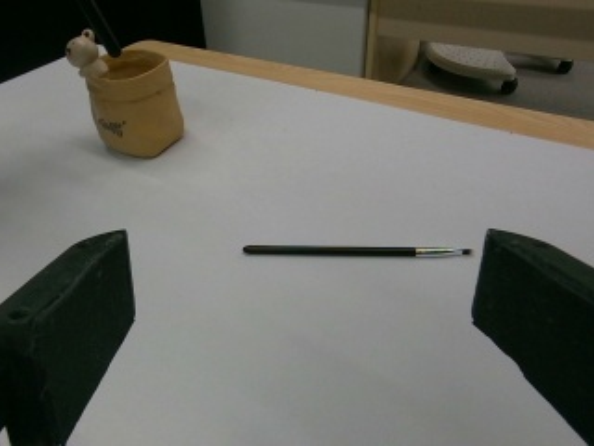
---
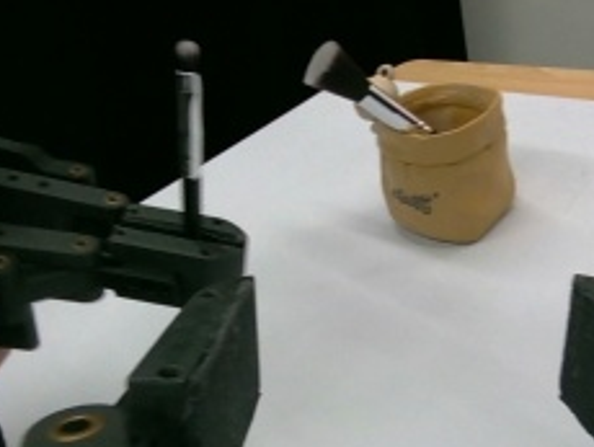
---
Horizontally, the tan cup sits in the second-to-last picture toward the left.
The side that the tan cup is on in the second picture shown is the right.
